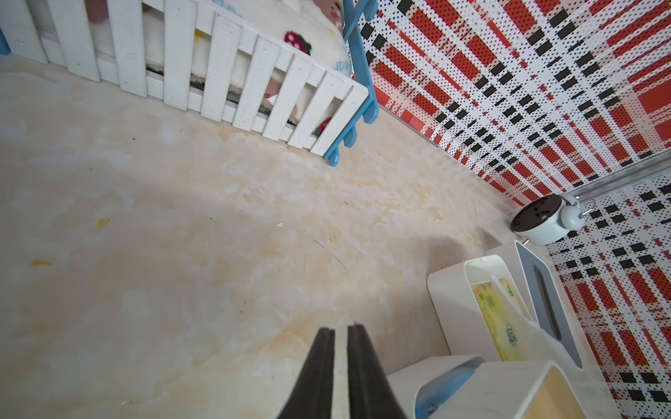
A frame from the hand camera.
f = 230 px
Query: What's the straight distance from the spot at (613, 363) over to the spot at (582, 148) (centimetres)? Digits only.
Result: 49.8
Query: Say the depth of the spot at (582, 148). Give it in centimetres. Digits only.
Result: 60.2
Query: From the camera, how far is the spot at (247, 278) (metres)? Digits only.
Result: 0.207
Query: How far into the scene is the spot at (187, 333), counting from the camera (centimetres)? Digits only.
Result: 16.8
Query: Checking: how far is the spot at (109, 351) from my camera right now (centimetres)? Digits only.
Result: 14.4
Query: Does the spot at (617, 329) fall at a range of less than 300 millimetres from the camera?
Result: No.
